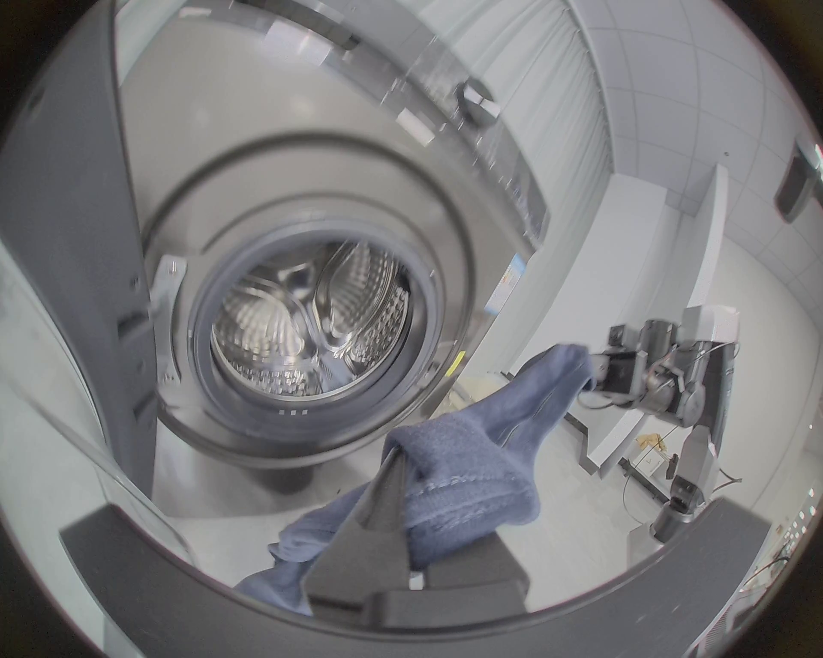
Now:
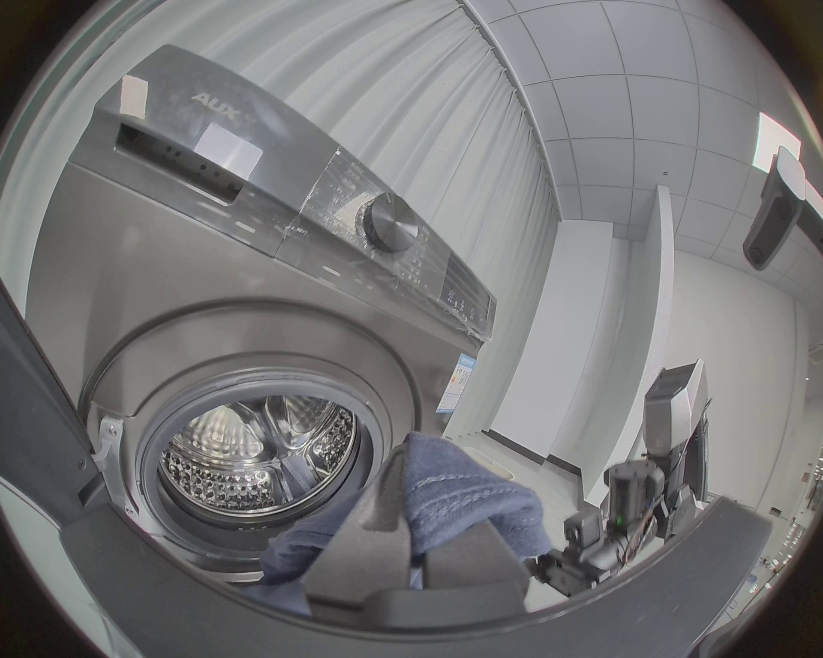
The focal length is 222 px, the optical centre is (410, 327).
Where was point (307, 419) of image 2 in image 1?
[352, 317]
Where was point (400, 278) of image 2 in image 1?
[479, 156]
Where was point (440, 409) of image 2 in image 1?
[488, 307]
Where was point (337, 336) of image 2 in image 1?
[418, 197]
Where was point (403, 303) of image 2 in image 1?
[478, 180]
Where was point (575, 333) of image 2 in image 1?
[610, 292]
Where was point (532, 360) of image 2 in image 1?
[562, 311]
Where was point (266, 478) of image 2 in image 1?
[304, 377]
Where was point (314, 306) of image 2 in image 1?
[405, 159]
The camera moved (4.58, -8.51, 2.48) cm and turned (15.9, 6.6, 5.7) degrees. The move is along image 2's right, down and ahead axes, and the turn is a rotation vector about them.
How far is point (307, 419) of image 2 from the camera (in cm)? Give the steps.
Match in image 1: (352, 317)
Lens distortion: too large to triangulate
Depth ≈ 54.9 cm
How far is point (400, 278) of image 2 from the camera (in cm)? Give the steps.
Match in image 1: (479, 156)
Lens distortion: too large to triangulate
Depth ≈ 23.5 cm
